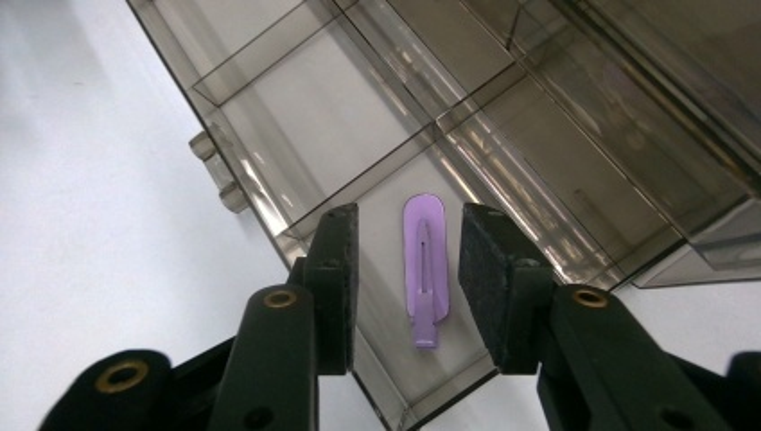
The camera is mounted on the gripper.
what is distance of the small purple translucent clip to the camera
Round it.
Answer: Its depth is about 14 centimeters.
What would a ruler say the small purple translucent clip is, lengthwise? Round it.
Answer: Somewhere around 5 centimeters.
